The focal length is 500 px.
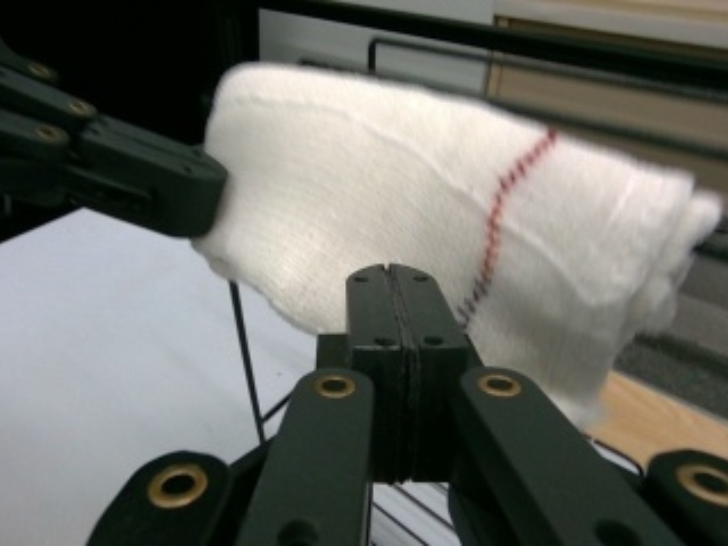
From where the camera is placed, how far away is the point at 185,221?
14.7cm

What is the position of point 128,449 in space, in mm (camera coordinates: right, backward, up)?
(-172, -352, -128)

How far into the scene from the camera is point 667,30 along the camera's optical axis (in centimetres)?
103.4

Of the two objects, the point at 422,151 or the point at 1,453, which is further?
the point at 1,453

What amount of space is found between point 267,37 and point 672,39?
4.047 ft

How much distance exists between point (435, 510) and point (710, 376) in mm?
1194

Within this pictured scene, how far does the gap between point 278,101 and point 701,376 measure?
139.5 cm

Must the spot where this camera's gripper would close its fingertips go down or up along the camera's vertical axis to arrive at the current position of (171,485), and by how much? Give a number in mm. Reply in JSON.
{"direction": "down", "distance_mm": 17}

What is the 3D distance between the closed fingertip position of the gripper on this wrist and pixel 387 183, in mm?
35

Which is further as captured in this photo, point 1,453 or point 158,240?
point 158,240

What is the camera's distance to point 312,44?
1.611 meters

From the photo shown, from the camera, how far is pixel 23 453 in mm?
346

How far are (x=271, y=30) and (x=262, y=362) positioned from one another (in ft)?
5.182

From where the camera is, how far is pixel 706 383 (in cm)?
120.2

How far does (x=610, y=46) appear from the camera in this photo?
857 millimetres

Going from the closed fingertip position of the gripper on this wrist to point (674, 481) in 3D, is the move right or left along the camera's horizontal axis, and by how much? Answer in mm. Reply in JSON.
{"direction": "right", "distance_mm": 29}

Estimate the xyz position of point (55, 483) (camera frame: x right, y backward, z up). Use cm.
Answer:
(-21.2, -32.9, -14.5)

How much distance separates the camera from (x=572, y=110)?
127.7 centimetres

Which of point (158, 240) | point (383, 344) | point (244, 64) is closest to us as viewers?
point (383, 344)

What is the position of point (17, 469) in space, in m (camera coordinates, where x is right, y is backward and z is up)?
(-0.244, -0.335, -0.138)

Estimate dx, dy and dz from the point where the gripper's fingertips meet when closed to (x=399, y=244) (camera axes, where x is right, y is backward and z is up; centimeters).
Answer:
(0.5, -1.8, 1.4)

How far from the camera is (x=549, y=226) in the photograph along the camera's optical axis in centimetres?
10.8

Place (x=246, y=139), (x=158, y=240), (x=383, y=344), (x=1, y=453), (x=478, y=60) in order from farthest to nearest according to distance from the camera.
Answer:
(x=478, y=60), (x=158, y=240), (x=1, y=453), (x=246, y=139), (x=383, y=344)

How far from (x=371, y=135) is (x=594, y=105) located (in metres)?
1.300

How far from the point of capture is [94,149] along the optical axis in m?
0.133

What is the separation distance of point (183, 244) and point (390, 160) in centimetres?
47.3

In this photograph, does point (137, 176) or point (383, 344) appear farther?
point (137, 176)
